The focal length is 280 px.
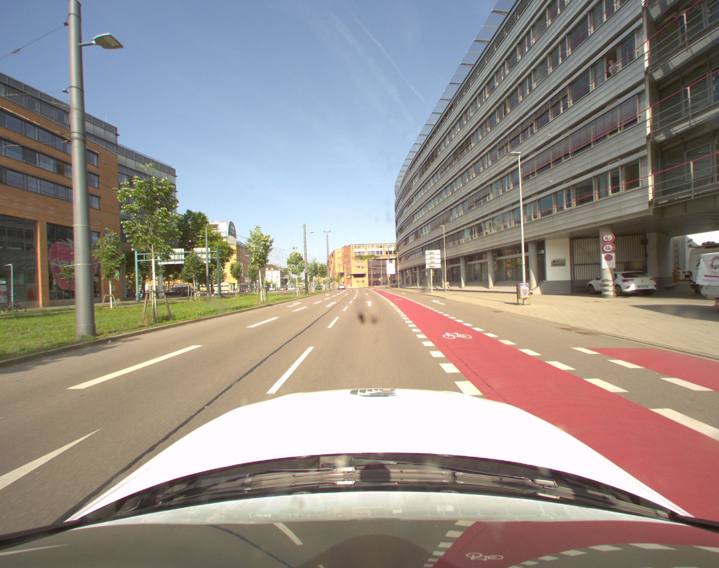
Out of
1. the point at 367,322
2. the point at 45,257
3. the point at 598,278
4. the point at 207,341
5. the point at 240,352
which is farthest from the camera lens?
the point at 45,257

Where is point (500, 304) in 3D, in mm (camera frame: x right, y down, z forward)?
(8572, 1202, 16578)

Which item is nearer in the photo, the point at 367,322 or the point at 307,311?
the point at 367,322

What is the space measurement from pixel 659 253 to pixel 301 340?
26.3 m

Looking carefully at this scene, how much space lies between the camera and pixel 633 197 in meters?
14.0

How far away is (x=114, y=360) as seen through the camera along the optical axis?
233 inches

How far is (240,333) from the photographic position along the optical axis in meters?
8.87

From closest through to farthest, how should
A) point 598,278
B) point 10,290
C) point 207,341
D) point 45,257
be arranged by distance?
point 207,341
point 598,278
point 10,290
point 45,257

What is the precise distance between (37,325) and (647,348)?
22.6 metres

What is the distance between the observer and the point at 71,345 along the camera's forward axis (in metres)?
6.97

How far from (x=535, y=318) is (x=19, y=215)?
51.8m

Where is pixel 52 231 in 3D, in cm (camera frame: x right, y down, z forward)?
(-4327, -733, 4076)

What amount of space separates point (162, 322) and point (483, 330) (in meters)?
11.5

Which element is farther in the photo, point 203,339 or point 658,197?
point 658,197

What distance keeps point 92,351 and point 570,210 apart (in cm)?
2365

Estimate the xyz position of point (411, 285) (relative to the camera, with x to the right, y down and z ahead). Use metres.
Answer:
(10.89, 0.25, 57.59)

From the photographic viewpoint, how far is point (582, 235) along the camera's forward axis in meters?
20.2

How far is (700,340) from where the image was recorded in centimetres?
605

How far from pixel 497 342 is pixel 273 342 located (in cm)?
573

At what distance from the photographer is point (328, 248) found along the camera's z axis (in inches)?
2655

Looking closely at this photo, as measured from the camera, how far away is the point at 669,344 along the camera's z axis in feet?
19.7

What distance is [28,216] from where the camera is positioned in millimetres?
34042
